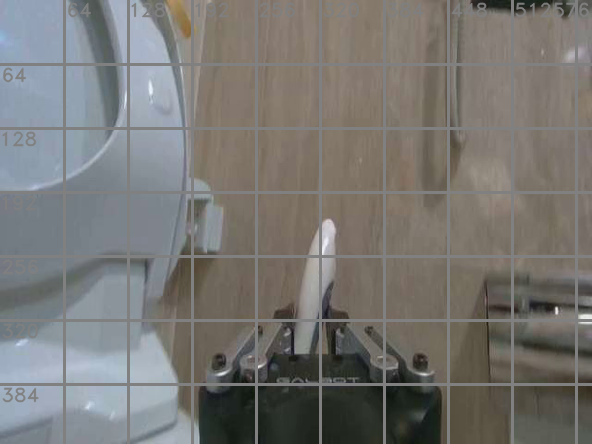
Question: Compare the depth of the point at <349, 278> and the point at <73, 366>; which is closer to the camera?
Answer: Of the point at <349, 278> and the point at <73, 366>, the camera is closer to the point at <73, 366>.

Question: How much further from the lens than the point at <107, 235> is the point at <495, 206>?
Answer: The depth of the point at <495, 206> minus the depth of the point at <107, 235> comes out to 15.4 cm.

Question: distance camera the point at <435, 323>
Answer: The picture puts the point at <435, 323> at a depth of 51.6 cm.

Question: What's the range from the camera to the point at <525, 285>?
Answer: Measured from the camera, the point at <525, 285> is 37.9 cm away.

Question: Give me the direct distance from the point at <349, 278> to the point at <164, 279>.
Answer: Measured point to point, the point at <349, 278> and the point at <164, 279> are 34.8 cm apart.

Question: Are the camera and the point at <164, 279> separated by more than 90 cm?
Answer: Nope

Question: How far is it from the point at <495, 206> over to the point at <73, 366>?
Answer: The distance of the point at <495, 206> from the point at <73, 366> is about 59.5 cm.

